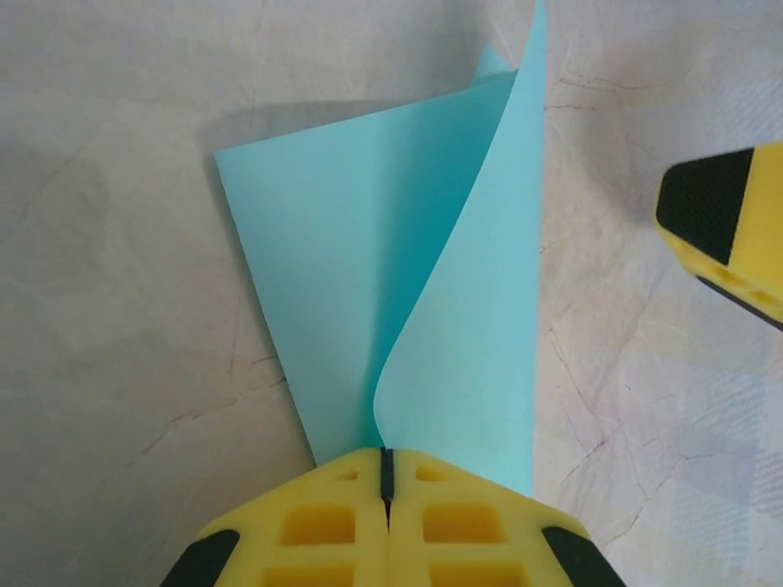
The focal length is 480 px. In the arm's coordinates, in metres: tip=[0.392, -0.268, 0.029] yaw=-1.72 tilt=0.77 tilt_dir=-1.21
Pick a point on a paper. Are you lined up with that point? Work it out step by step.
Paper: pixel (387, 225)
Going straight down, the gripper lands at: (362, 462)
Error right in the picture ≈ -0.001 m
Error up in the picture ≈ 0.047 m
Picture right, in the arm's axes = (cos(yaw), sin(yaw)) = (cos(-1.72), sin(-1.72)) = (-0.149, -0.989)
Picture up, in the arm's axes = (-sin(yaw), cos(yaw)) = (0.989, -0.149)
Move = error right × picture right + error up × picture up = -0.001 × (-0.149, -0.989) + 0.047 × (0.989, -0.149) = (0.047, -0.006) m
Goal = tip + move = (0.392, -0.268) + (0.047, -0.006) = (0.439, -0.274) m
Length of the move = √(0.047² + (-0.006)²) = 0.047 m
Lined up (within 0.02 m)? 0.047 ≥ 0.02, so no
